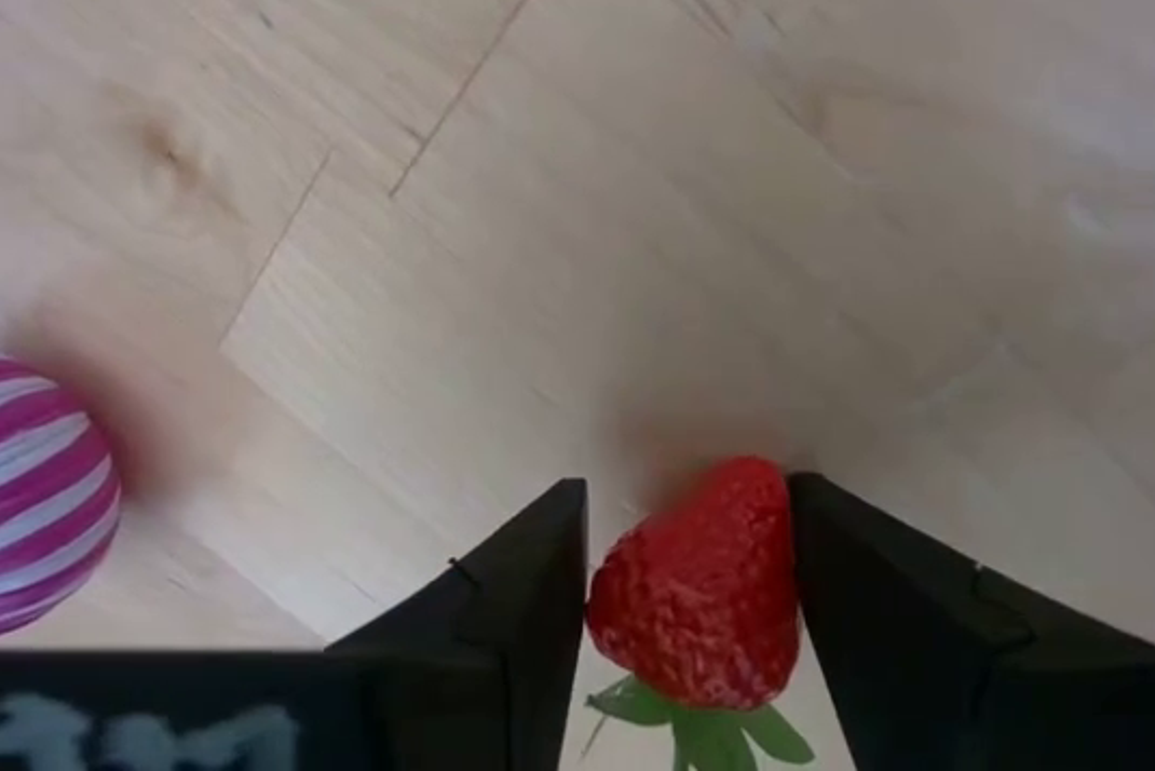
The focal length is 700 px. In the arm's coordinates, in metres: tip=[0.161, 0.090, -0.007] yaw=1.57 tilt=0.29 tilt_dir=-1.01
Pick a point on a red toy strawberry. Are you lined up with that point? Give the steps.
Red toy strawberry: at (691, 597)
Going straight down, the gripper lands at: (687, 505)
Gap right in the image ~ 0.004 m
Gap up in the image ~ 0.001 m
Image right, in the arm's axes = (cos(yaw), sin(yaw)) = (cos(1.57), sin(1.57)) = (0.001, 1.000)
Image up, in the arm's axes = (-sin(yaw), cos(yaw)) = (-1.000, 0.001)
Move = gap right * image right + gap up * image up = 0.004 * (0.001, 1.000) + 0.001 * (-1.000, 0.001) = (-0.001, 0.004) m
Target = tip + move = (0.161, 0.090) + (-0.001, 0.004) = (0.160, 0.094) m
Distance to move = sqrt((-0.001)**2 + 0.004**2) = 0.004 m
Lined up (within 0.02 m)? 0.004 < 0.02, so yes
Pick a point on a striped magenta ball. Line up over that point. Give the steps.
Striped magenta ball: at (20, 461)
Going straight down, the gripper lands at: (687, 505)
Gap right in the image ~ -0.106 m
Gap up in the image ~ 0.003 m
Image right, in the arm's axes = (cos(yaw), sin(yaw)) = (cos(1.57), sin(1.57)) = (0.001, 1.000)
Image up, in the arm's axes = (-sin(yaw), cos(yaw)) = (-1.000, 0.001)
Move = gap right * image right + gap up * image up = -0.106 * (0.001, 1.000) + 0.003 * (-1.000, 0.001) = (-0.003, -0.106) m
Target = tip + move = (0.161, 0.090) + (-0.003, -0.106) = (0.158, -0.016) m
Distance to move = sqrt((-0.003)**2 + (-0.106)**2) = 0.106 m
Already lined up (within 0.02 m)? 0.106 >= 0.02, so no
